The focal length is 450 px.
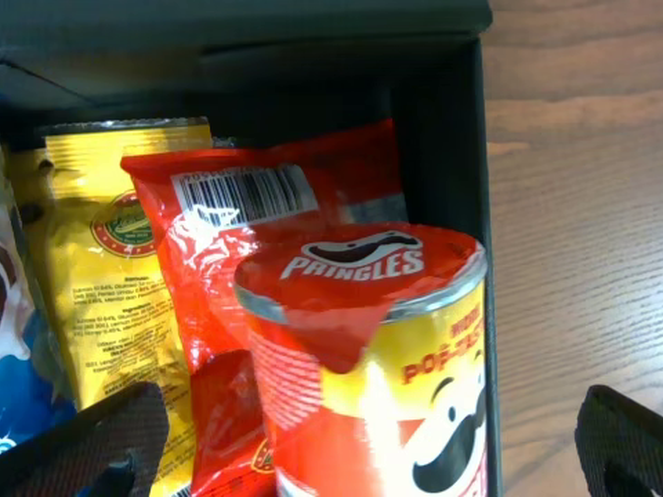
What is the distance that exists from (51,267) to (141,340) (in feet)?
0.125

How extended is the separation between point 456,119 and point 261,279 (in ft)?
0.257

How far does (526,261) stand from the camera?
9.19 inches

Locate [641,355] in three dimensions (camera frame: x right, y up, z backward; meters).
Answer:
(0.196, -0.068, -0.266)

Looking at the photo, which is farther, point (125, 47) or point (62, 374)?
point (62, 374)

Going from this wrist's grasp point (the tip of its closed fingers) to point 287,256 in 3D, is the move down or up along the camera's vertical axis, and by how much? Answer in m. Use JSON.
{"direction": "up", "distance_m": 0.032}

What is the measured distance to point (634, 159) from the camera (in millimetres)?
235

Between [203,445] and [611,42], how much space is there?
0.881 ft

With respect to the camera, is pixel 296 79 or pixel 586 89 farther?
pixel 586 89

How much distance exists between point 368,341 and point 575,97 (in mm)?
193

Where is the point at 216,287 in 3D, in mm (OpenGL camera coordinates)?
(-38, -13, -154)

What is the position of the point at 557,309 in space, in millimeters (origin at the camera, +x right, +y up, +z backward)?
(128, -35, -244)

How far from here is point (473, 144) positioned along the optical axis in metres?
0.132

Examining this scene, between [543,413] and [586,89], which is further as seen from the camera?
[543,413]

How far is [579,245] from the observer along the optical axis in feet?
0.783

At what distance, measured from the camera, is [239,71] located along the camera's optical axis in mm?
138

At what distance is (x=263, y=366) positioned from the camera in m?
0.116

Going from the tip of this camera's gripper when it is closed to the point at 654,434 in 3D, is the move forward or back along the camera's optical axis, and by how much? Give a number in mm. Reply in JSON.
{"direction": "back", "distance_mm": 28}

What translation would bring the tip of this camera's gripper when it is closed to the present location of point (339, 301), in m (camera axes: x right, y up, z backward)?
(-0.005, 0.022, -0.008)

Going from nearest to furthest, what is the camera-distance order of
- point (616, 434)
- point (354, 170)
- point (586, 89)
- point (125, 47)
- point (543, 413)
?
point (616, 434), point (125, 47), point (354, 170), point (586, 89), point (543, 413)

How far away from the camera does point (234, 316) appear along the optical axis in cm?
16.6

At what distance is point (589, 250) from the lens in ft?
0.790

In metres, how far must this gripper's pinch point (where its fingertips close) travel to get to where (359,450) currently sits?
0.021

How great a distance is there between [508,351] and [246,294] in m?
0.182

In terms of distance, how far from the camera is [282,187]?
0.154m

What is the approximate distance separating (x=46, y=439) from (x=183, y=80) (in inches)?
4.21

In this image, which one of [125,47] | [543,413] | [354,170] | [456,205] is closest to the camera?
[125,47]
